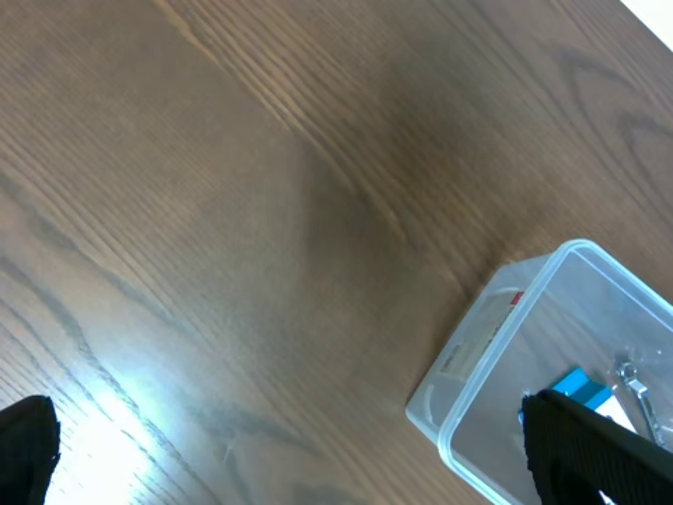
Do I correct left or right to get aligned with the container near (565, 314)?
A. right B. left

A.

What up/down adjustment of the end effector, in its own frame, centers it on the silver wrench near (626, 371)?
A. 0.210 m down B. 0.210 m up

A.

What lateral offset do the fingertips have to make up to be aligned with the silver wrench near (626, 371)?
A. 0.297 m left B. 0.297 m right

B.

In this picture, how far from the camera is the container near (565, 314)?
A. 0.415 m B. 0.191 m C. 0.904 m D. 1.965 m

A.

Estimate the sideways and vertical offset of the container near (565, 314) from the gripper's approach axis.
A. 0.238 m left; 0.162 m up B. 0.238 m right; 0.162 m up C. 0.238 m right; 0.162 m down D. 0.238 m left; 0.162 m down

C.

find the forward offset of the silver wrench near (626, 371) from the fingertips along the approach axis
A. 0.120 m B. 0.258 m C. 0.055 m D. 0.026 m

B.

